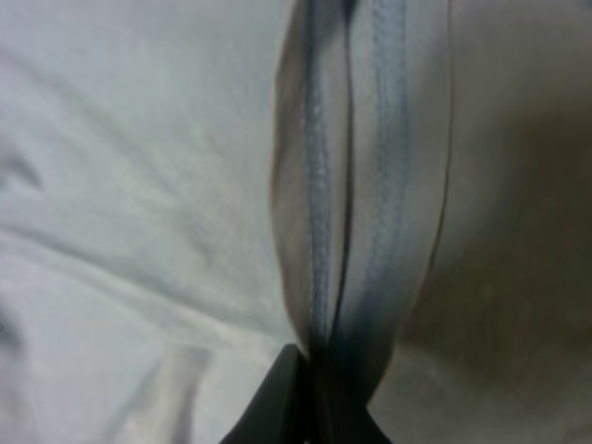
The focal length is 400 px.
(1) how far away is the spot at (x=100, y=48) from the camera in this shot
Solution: 12 centimetres.
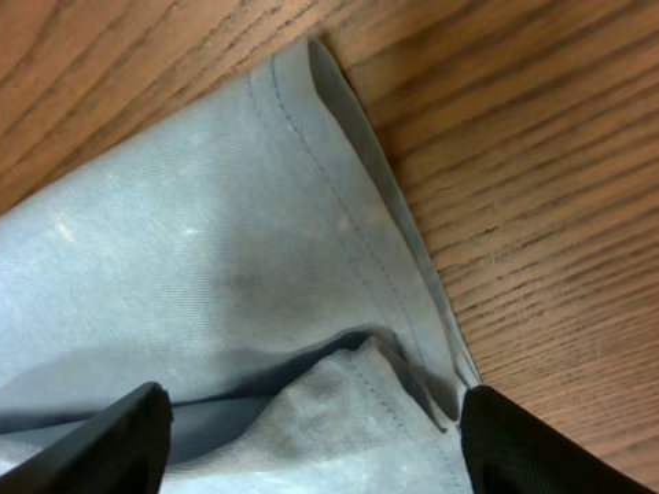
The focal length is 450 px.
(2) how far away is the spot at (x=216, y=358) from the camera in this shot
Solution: 15 centimetres.
